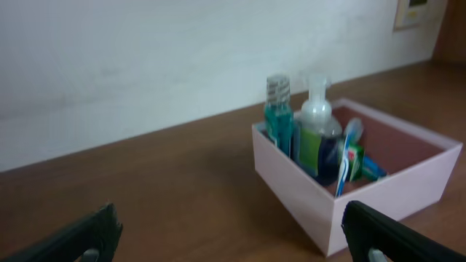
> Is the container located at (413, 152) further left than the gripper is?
no
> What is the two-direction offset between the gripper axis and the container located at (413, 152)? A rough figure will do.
right by 26 centimetres; down by 10 centimetres
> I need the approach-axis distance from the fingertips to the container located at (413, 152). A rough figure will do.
about 22 centimetres
